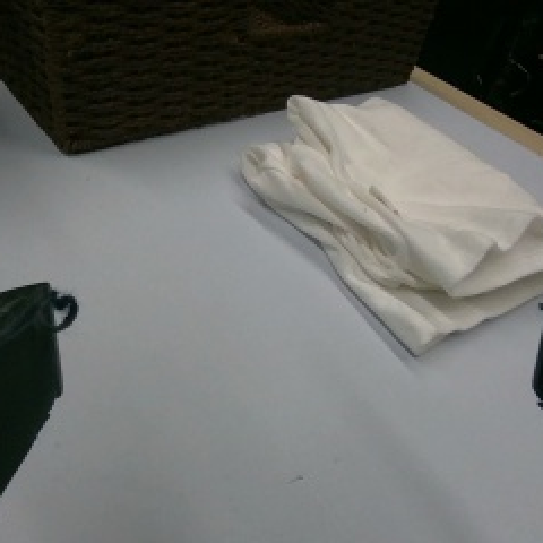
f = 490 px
**Question:** Scanning the photo from its right edge to its left, does the centre come after or before the white cloth at (440, 240)?
**Answer:** after

**Question:** Which side should I shove the white cloth at (440, 240) from, right or left, so it slides out of the frame across the more distant side edge?
**Answer:** right

